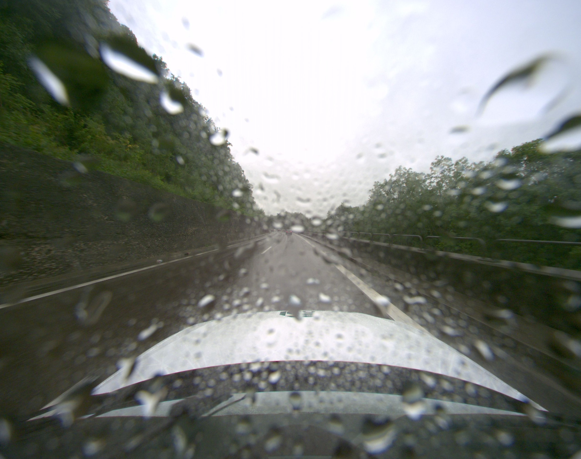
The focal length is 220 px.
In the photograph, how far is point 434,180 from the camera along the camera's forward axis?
2352 cm

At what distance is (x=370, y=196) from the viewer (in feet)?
109

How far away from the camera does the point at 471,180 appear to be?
1769cm

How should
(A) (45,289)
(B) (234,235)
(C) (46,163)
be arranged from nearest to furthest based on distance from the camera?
(A) (45,289), (C) (46,163), (B) (234,235)

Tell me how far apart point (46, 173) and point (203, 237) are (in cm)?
1160

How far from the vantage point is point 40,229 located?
6.83 meters

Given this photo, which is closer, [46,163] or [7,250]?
[7,250]

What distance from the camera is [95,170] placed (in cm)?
949

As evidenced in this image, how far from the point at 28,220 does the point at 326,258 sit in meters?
10.8

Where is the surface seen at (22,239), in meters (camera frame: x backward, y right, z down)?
(-6.32, -7.92, 0.34)

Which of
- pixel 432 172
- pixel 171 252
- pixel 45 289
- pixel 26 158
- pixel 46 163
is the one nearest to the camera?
pixel 45 289

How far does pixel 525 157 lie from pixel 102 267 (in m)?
24.4

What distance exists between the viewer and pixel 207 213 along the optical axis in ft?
68.7

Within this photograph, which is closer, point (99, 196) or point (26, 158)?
point (26, 158)

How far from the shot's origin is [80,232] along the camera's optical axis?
8048mm

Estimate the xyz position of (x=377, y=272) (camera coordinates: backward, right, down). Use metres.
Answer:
(-6.93, 2.64, 1.39)

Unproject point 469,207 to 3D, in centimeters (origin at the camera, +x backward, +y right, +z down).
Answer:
(-1909, 1531, -180)

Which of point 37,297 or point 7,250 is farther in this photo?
point 7,250

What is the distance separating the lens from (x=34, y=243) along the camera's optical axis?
661 centimetres

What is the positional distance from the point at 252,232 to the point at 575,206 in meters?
38.3

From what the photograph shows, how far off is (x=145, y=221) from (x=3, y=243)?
5.94 metres

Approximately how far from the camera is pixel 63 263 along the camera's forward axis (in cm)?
716

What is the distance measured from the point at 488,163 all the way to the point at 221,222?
24890 mm
